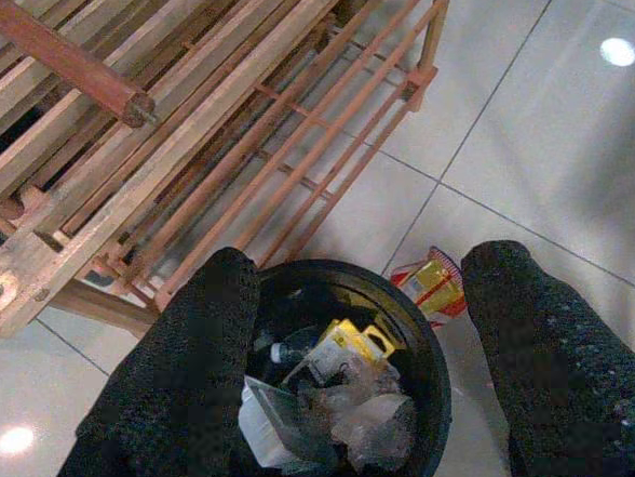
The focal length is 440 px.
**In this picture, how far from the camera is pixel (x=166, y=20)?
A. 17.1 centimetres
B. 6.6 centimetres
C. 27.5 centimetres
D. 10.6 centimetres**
C

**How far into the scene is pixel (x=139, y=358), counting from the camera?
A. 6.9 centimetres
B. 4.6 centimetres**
A

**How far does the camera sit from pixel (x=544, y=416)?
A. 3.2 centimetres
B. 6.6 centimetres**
B

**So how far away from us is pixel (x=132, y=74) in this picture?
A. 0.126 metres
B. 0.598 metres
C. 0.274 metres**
C

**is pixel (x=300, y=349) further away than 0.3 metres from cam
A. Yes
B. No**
A

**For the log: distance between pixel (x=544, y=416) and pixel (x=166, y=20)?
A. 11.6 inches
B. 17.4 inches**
A

